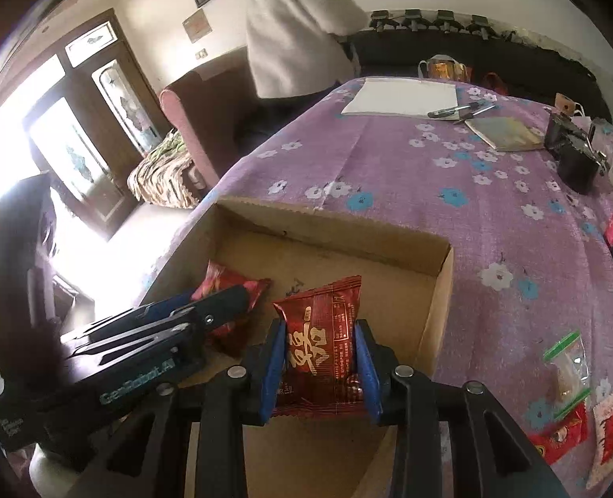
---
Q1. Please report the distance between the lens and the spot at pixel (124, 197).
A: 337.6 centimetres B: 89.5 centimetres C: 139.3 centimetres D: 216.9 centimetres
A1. D

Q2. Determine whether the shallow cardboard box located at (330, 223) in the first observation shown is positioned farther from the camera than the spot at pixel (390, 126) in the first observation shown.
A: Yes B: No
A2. B

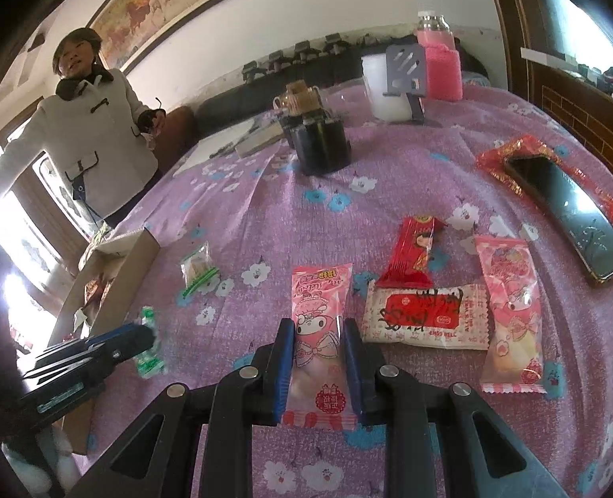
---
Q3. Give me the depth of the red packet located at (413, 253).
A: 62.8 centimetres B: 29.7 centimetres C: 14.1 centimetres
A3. C

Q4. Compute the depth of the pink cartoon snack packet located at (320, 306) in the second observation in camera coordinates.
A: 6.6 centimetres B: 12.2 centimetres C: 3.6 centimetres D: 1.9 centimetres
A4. B

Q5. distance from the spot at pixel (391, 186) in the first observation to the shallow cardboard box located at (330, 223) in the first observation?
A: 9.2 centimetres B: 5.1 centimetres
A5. A

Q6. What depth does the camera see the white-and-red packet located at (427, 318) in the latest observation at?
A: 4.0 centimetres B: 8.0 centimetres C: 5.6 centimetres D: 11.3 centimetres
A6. D

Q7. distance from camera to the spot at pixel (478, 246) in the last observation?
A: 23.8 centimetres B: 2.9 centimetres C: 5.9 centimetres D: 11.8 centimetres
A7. D

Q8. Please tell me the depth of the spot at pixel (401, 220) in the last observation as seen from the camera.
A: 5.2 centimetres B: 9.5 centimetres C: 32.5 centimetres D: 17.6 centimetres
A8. D

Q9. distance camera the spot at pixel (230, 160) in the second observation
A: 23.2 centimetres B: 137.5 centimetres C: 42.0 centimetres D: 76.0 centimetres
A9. C

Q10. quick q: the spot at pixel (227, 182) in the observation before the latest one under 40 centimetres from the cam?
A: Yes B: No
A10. A

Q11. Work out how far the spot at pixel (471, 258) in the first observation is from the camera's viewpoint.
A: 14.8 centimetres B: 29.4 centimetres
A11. A

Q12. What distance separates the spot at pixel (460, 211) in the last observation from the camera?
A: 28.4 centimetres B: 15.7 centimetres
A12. B

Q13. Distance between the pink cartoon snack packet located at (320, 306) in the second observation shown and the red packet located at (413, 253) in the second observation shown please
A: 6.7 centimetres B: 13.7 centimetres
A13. A

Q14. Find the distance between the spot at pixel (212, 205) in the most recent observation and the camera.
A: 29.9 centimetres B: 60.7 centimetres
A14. A

